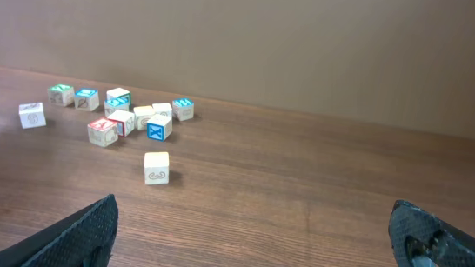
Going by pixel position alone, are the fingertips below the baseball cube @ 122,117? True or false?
true
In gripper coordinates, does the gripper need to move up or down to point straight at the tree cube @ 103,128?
down
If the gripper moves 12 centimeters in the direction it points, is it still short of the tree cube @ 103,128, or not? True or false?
true
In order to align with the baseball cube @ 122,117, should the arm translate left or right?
left
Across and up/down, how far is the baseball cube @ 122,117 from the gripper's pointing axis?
21.3 centimeters to the left, 12.8 centimeters down
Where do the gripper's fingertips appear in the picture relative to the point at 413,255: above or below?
above
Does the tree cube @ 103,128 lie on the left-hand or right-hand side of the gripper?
left
